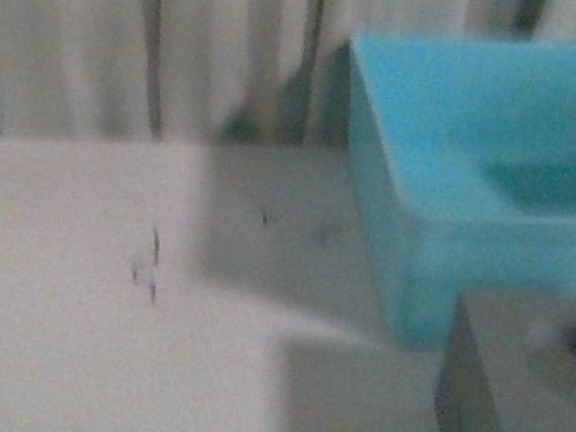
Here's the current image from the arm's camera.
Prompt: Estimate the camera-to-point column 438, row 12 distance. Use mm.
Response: 589 mm.

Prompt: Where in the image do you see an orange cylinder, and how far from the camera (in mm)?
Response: I can't answer that: there isn't an orange cylinder in the photo.

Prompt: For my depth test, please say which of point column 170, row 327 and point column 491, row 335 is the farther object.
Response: Point column 170, row 327.

